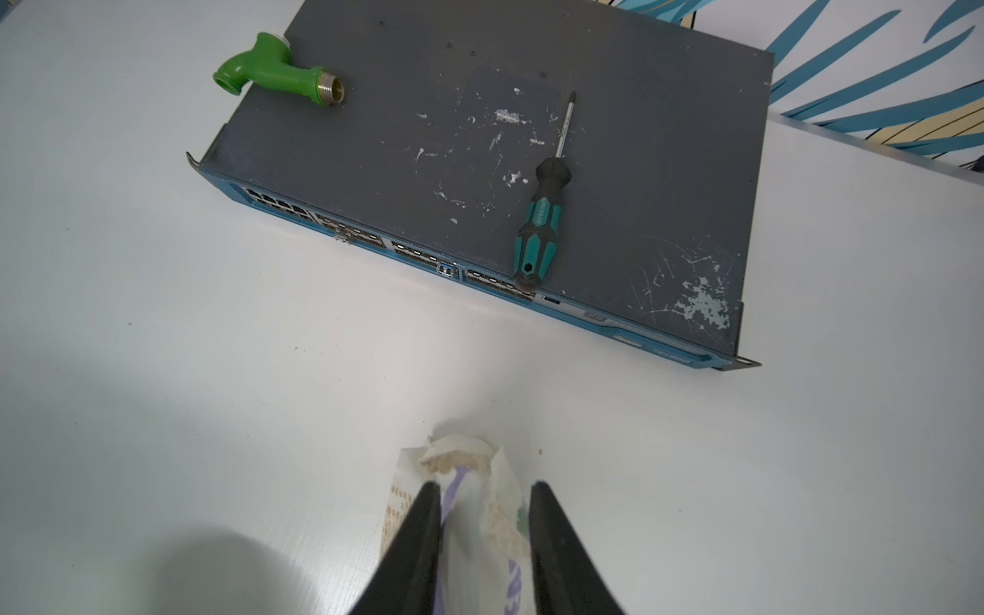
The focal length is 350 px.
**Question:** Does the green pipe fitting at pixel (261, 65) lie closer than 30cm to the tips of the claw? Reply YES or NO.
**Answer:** NO

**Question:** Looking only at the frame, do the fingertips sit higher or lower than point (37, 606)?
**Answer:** higher

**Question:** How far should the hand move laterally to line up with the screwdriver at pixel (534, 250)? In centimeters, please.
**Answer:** 3.3 to the right

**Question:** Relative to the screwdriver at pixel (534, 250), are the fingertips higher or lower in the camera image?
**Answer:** lower

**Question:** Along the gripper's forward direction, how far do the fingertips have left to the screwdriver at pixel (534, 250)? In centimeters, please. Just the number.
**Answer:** 16.6

